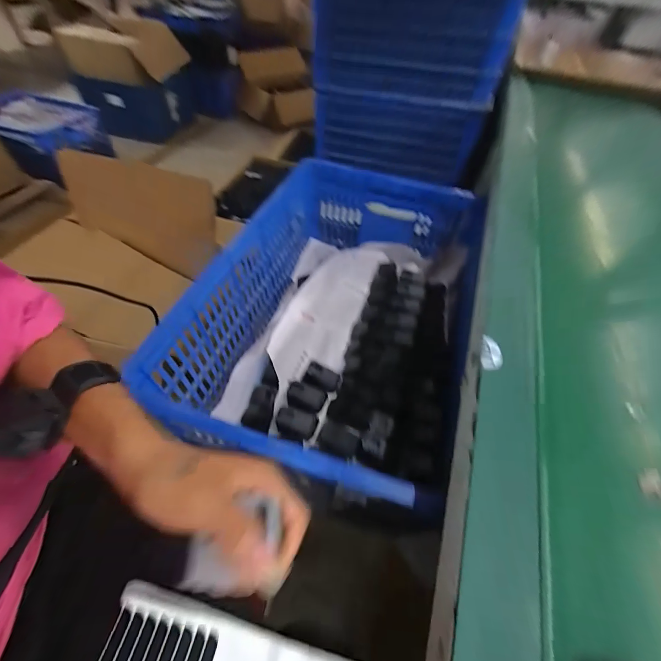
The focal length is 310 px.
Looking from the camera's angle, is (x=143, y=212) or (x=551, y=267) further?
(x=143, y=212)

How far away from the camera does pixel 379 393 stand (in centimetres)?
53.8

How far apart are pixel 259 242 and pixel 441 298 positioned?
1.317 ft

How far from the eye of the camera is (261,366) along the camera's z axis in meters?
0.623

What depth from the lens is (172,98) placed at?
6.994ft

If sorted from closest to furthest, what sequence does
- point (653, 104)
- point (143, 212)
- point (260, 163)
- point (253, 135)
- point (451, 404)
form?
point (451, 404)
point (653, 104)
point (143, 212)
point (260, 163)
point (253, 135)

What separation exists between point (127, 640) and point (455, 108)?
51.08 inches

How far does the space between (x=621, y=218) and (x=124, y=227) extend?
6.215 ft

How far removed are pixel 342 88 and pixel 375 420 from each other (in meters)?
1.089

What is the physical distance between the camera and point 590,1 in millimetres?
1191

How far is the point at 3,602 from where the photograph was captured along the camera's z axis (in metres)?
0.245

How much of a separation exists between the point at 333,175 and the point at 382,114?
0.475 metres

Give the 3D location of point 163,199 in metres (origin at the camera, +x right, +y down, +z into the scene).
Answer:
(-0.638, -0.503, 1.180)

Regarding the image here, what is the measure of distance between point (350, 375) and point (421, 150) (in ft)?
3.194

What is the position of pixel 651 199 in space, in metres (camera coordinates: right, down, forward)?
(1.066, -0.436, 1.024)

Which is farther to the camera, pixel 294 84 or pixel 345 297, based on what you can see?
pixel 294 84

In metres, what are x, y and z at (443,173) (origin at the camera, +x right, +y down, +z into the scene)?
(0.434, -0.603, 1.183)

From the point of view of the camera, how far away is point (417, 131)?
107.6cm

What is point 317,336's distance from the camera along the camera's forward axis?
63.0cm

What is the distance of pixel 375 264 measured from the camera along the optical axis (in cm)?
72.4

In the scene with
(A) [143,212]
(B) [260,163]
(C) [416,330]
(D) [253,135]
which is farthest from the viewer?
(D) [253,135]

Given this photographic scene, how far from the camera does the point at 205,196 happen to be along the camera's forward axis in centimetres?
114.2

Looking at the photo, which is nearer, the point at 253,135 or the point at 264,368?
the point at 264,368
